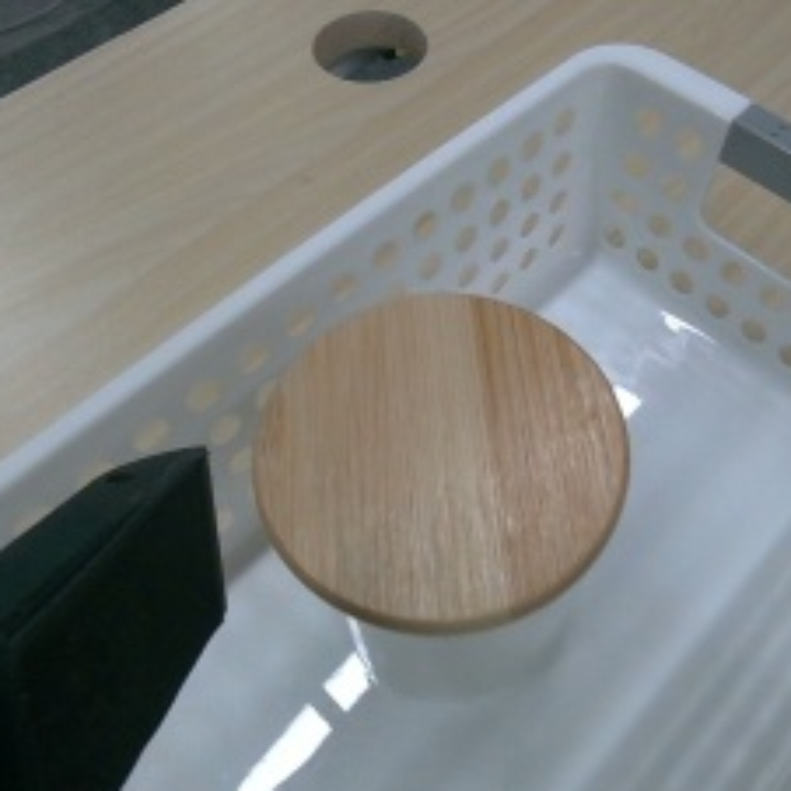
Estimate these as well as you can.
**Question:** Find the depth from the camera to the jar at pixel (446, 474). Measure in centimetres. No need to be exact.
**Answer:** It's 13cm away.

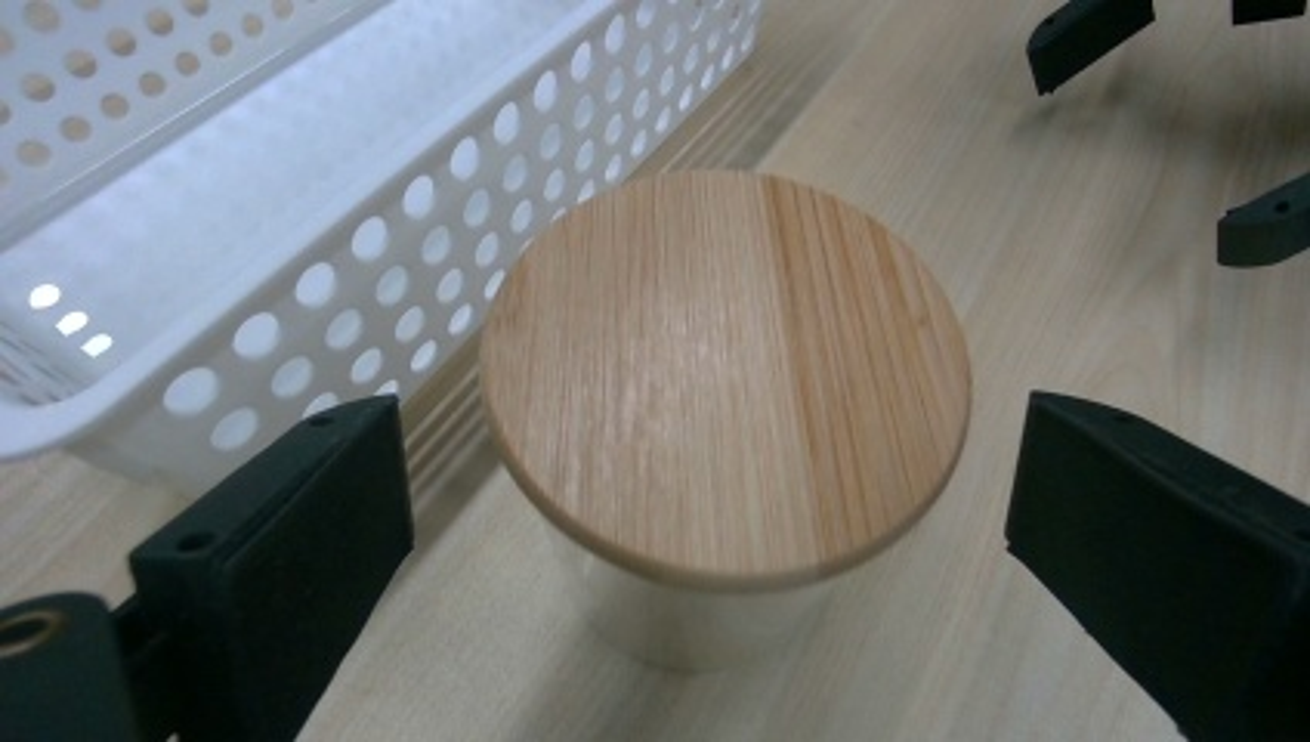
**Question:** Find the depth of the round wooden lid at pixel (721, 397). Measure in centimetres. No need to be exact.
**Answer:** It's 9cm away.

